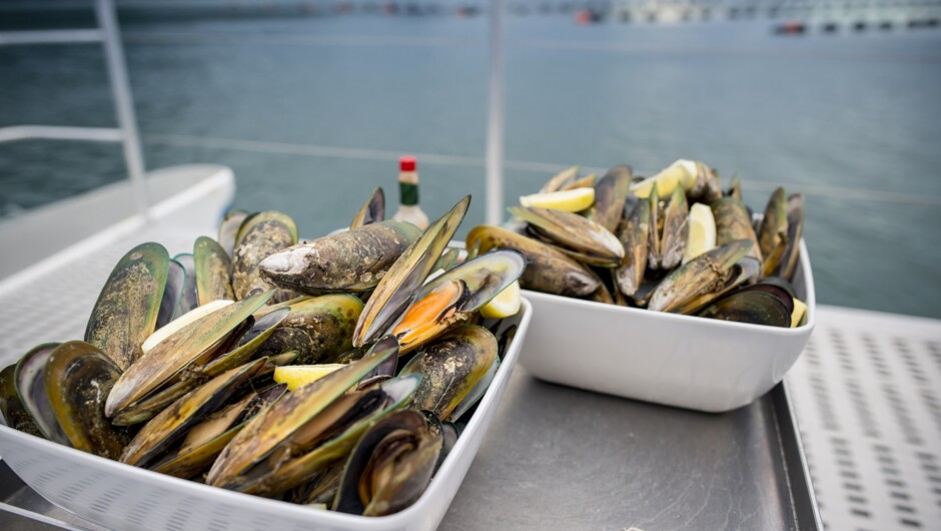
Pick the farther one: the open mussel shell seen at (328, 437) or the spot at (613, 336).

spot at (613, 336)

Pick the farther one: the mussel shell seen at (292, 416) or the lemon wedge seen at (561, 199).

lemon wedge

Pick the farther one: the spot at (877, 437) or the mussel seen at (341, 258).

spot at (877, 437)

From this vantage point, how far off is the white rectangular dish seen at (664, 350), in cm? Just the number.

51.8

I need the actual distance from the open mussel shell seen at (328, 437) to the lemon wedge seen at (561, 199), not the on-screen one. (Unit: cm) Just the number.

32.5

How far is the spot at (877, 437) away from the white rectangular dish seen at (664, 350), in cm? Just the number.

36.6

